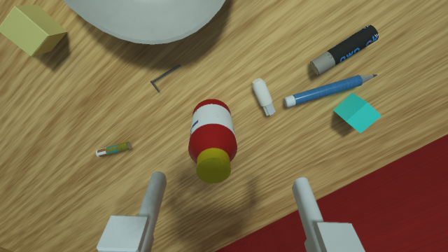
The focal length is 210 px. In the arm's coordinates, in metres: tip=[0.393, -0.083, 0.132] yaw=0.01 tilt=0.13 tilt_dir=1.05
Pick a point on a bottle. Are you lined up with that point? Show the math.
Bottle: pixel (212, 141)
Where the gripper would land: (225, 140)
Offset right in the picture ≈ -0.012 m
Offset up in the picture ≈ 0.001 m
Picture right, in the arm's axes = (cos(yaw), sin(yaw)) = (cos(0.01), sin(0.01)) = (1.000, 0.010)
Picture up, in the arm's axes = (-sin(yaw), cos(yaw)) = (-0.010, 1.000)
Move = offset right × picture right + offset up × picture up = -0.012 × (1.000, 0.010) + 0.001 × (-0.010, 1.000) = (-0.012, 0.001) m
Target = tip + move = (0.393, -0.083) + (-0.012, 0.001) = (0.381, -0.082) m
Length of the move = √((-0.012)² + 0.001²) = 0.012 m
Lined up (within 0.02 m)? 0.012 < 0.02, so yes
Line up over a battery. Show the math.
Battery: pixel (344, 50)
Where the gripper would land: (225, 140)
Offset right in the picture ≈ 0.125 m
Offset up in the picture ≈ 0.073 m
Picture right, in the arm's axes = (cos(yaw), sin(yaw)) = (cos(0.01), sin(0.01)) = (1.000, 0.010)
Picture up, in the arm's axes = (-sin(yaw), cos(yaw)) = (-0.010, 1.000)
Move = offset right × picture right + offset up × picture up = 0.125 × (1.000, 0.010) + 0.073 × (-0.010, 1.000) = (0.124, 0.074) m
Target = tip + move = (0.393, -0.083) + (0.124, 0.074) = (0.517, -0.009) m
Length of the move = √(0.124² + 0.074²) = 0.144 m
Already lined up (within 0.02 m)? 0.144 ≥ 0.02, so no
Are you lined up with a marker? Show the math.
Marker: pixel (327, 89)
Where the gripper would land: (225, 140)
Offset right in the picture ≈ 0.122 m
Offset up in the picture ≈ 0.027 m
Picture right, in the arm's axes = (cos(yaw), sin(yaw)) = (cos(0.01), sin(0.01)) = (1.000, 0.010)
Picture up, in the arm's axes = (-sin(yaw), cos(yaw)) = (-0.010, 1.000)
Move = offset right × picture right + offset up × picture up = 0.122 × (1.000, 0.010) + 0.027 × (-0.010, 1.000) = (0.122, 0.028) m
Target = tip + move = (0.393, -0.083) + (0.122, 0.028) = (0.515, -0.055) m
Length of the move = √(0.122² + 0.028²) = 0.125 m
Lined up (within 0.02 m)? 0.125 ≥ 0.02, so no
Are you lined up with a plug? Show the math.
Plug: pixel (263, 96)
Where the gripper would land: (225, 140)
Offset right in the picture ≈ 0.048 m
Offset up in the picture ≈ 0.019 m
Picture right, in the arm's axes = (cos(yaw), sin(yaw)) = (cos(0.01), sin(0.01)) = (1.000, 0.010)
Picture up, in the arm's axes = (-sin(yaw), cos(yaw)) = (-0.010, 1.000)
Move = offset right × picture right + offset up × picture up = 0.048 × (1.000, 0.010) + 0.019 × (-0.010, 1.000) = (0.048, 0.019) m
Target = tip + move = (0.393, -0.083) + (0.048, 0.019) = (0.441, -0.064) m
Length of the move = √(0.048² + 0.019²) = 0.052 m
Lined up (within 0.02 m)? 0.052 ≥ 0.02, so no
